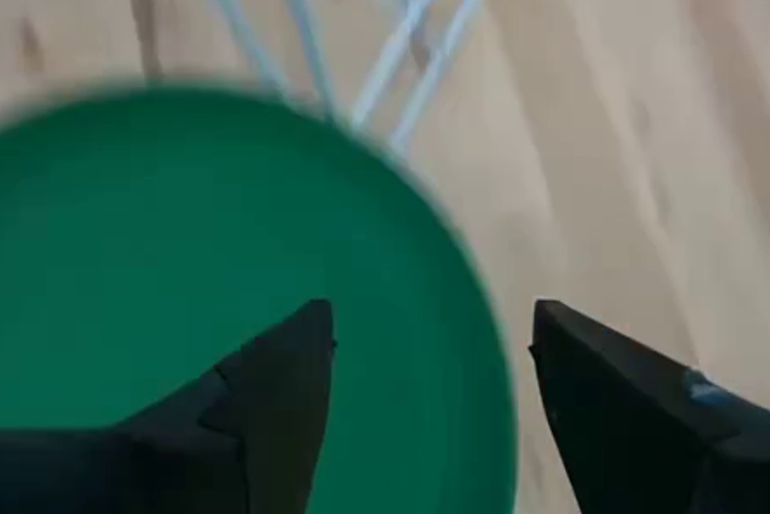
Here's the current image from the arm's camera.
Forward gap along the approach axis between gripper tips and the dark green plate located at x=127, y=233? about 13.7 centimeters
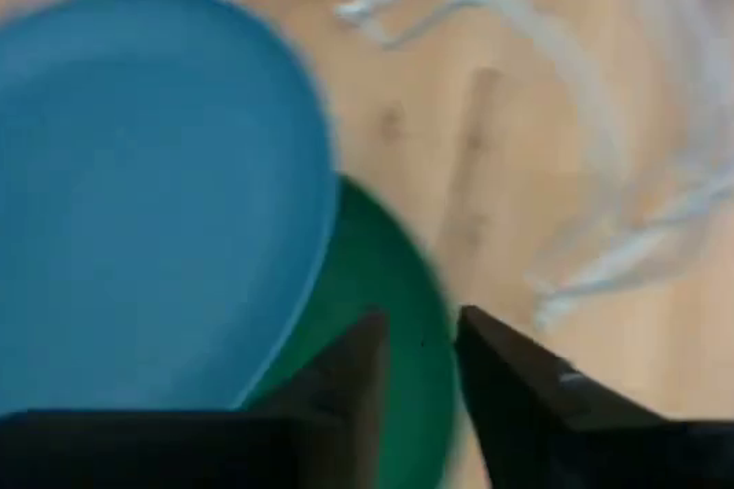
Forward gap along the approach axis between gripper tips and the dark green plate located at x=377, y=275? about 16.0 centimeters
